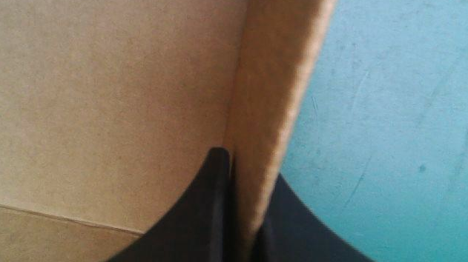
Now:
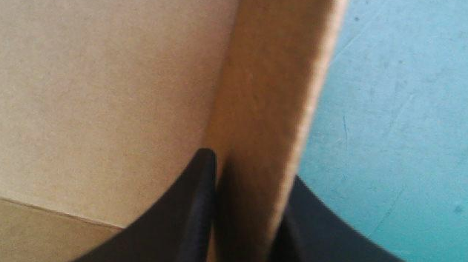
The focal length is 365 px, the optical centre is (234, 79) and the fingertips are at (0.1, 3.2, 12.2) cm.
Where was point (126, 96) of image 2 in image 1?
[115, 100]
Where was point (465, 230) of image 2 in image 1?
[430, 188]
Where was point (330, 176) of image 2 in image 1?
[306, 150]
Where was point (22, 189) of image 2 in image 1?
[18, 196]
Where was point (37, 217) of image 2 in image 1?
[36, 223]
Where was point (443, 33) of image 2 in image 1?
[387, 17]
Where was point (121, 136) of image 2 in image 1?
[113, 140]
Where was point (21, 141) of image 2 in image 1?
[13, 150]
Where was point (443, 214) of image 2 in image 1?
[409, 174]
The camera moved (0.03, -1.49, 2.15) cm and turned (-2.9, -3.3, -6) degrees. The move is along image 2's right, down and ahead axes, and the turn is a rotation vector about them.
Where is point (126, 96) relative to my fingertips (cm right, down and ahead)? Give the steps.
Same point in image 1: (115, 100)
Lens distortion: small
Corrected for the turn = (115, 100) rotated by (2.9, 3.3, 6) degrees = (137, 70)
Parallax in y = 70 - 96 = -26 px
Pixels from centre = 70 - 79 = -9 px
Depth = (focal length * move down - pixels from centre * move ahead) / parallax = (365 * (-1.49) - (-9) * 2.15) / (-26) = (-543.85 - (-19.35)) / (-26) = -524.5 / (-26) = 20.2 cm
Right of the camera = (x - centre x) * depth / focal length = (126 - 234) * 20.2 / 365 = -6.0 cm
Down from the camera = (y - centre y) * depth / focal length = (96 - 79) * 20.2 / 365 = 0.9 cm
Offset = (right, down, depth) - fingertips = (-6.0, 0.9, 20.2) - (0.1, 3.2, 12.2) = (-6.1, -2.3, 8.0) cm
Between the fingers? no
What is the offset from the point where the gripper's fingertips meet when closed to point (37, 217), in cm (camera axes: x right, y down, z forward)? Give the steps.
Same point in image 1: (36, 223)
Lens distortion: small
Corrected for the turn = (36, 223) rotated by (2.9, 3.3, 6) degrees = (53, 179)
Parallax in y = 179 - 217 = -38 px
Pixels from centre = 179 - 79 = 100 px
Depth = (focal length * move down - pixels from centre * move ahead) / parallax = (365 * (-1.49) - 100 * 2.15) / (-38) = (-543.85 - 215) / (-38) = -758.85 / (-38) = 20.0 cm
Right of the camera ≈ -10.6 cm
Down from the camera ≈ 7.5 cm
Offset = (right, down, depth) - fingertips = (-10.6, 7.5, 20.0) - (0.1, 3.2, 12.2) = (-10.7, 4.3, 7.8) cm
Between the fingers? no
